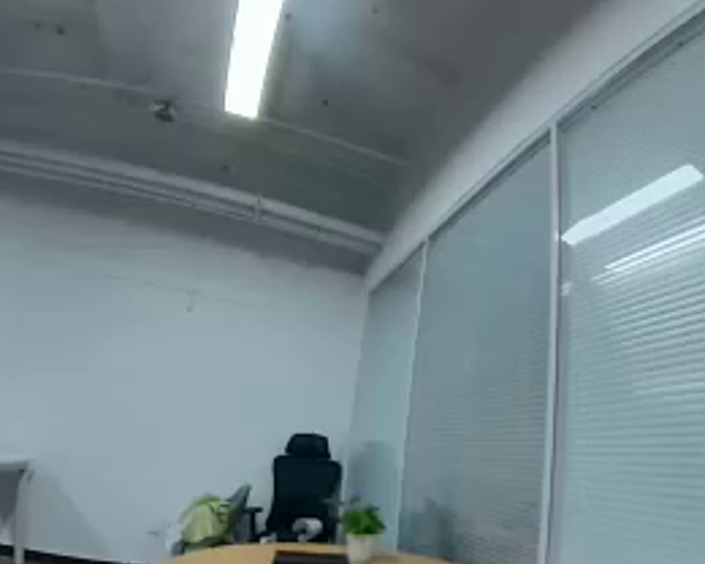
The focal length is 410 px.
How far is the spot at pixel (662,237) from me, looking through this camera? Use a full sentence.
The distance from the camera to the spot at pixel (662,237) is 86 centimeters.
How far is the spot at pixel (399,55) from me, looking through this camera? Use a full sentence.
The distance from the camera to the spot at pixel (399,55) is 279 centimeters.
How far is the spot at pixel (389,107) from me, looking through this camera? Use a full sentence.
The distance from the camera to the spot at pixel (389,107) is 323 centimeters.
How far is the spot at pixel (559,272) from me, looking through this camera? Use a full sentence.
The distance from the camera to the spot at pixel (559,272) is 121 centimeters.
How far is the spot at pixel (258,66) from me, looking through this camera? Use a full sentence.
The distance from the camera to the spot at pixel (258,66) is 210 centimeters.
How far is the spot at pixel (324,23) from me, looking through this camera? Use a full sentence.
The distance from the camera to the spot at pixel (324,23) is 270 centimeters.
